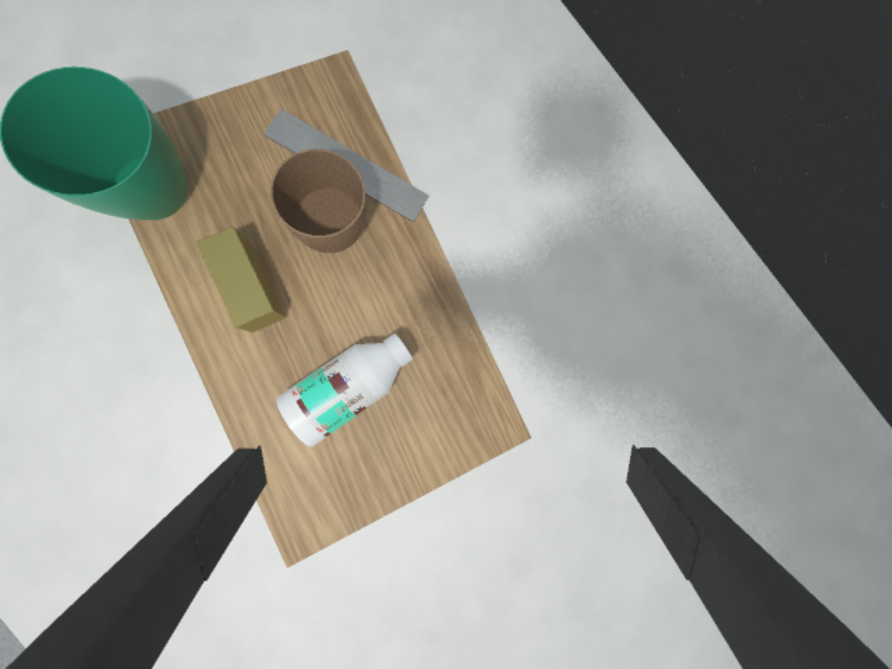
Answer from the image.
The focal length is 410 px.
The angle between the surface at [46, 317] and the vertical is 90°.
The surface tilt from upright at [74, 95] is 5°.
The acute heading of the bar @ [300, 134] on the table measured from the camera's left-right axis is 29°.
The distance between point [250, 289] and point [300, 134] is 17.5 centimeters.
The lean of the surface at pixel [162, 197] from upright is 11°.
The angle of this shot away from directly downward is 9°.
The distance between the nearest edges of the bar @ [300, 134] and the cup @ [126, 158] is 8.0 centimeters.
